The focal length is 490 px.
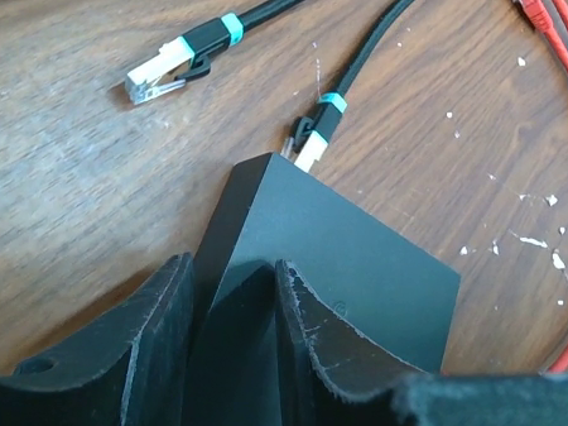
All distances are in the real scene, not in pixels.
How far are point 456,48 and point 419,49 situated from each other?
0.097ft

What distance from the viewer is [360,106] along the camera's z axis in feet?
0.700

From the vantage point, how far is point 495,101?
270 mm

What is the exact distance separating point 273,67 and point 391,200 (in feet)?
0.257

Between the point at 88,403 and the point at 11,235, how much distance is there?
0.324 feet

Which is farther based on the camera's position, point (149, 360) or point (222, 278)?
point (222, 278)

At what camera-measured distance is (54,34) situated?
0.144 m

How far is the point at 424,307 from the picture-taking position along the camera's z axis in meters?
0.191

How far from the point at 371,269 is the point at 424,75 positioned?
113 mm

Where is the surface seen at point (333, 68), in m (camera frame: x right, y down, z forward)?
(0.021, -0.061, 0.207)

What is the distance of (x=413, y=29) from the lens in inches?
9.38

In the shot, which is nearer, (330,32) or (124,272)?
(124,272)

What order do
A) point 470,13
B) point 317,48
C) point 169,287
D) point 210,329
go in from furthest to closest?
point 470,13
point 317,48
point 210,329
point 169,287

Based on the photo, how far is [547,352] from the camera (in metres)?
0.276

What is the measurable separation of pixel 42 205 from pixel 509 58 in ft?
0.855

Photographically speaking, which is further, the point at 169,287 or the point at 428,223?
the point at 428,223

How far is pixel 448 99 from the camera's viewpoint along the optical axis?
0.815ft

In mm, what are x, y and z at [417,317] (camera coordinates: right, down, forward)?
(50, 39, 189)

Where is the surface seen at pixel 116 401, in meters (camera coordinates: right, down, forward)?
(-0.021, 0.024, 0.062)

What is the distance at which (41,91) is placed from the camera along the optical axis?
141 mm

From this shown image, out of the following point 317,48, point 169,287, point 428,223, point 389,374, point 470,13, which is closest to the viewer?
point 389,374

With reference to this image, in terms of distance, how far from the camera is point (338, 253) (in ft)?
0.550

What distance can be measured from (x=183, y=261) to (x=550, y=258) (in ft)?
0.769
